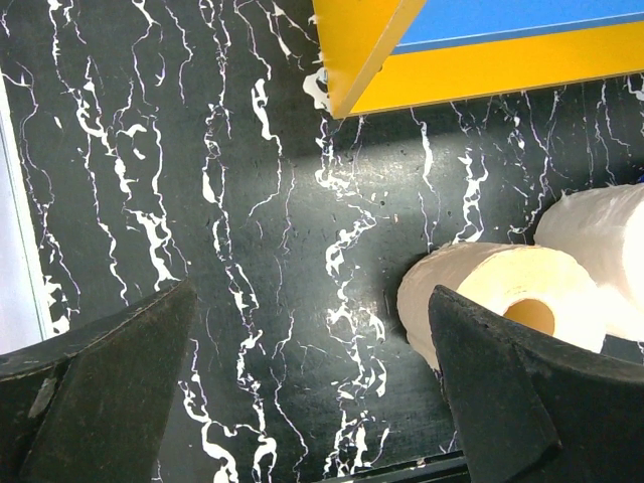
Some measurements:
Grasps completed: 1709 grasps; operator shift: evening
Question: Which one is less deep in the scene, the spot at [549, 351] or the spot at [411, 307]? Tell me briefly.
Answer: The spot at [549, 351] is closer to the camera.

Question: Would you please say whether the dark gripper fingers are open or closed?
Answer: Open

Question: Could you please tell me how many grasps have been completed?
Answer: 1709 grasps have been completed.

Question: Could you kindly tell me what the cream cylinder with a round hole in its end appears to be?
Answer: A paper roll, likely toilet paper

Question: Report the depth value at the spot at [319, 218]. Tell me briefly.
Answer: Roughly 35.1 centimeters.

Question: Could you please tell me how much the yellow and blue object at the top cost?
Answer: Can't tell from the photo

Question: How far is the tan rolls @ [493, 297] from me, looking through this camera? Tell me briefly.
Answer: 25.9 centimeters, roughly.

